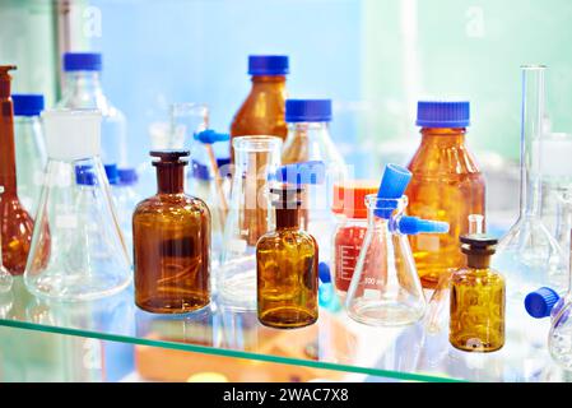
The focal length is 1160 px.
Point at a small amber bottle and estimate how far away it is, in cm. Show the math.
Location: (171, 244)
Opposite edges: (170, 151), (172, 313)
Apparent size = √((172 − 170)² + (313 − 151)²) = 162 px
Actual size ≈ 15.0 cm
Distance = focal length × actual size / apparent size = 1160 × 15.0 / 162 = 107.4 cm
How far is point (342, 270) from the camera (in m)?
1.12
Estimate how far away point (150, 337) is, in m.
1.03
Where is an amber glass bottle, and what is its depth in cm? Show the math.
Location: (442, 188)
Opposite edges: (433, 287), (446, 102)
Apparent size = √((446 − 433)² + (287 − 102)²) = 185 px
Actual size ≈ 17.9 cm
Distance = focal length × actual size / apparent size = 1160 × 17.9 / 185 = 112.2 cm
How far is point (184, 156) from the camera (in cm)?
106.8
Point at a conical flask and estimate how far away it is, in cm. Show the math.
Location: (529, 231)
Opposite edges: (521, 300), (531, 65)
Apparent size = √((531 − 521)² + (300 − 65)²) = 235 px
Actual size ≈ 22.3 cm
Distance = focal length × actual size / apparent size = 1160 × 22.3 / 235 = 110.1 cm
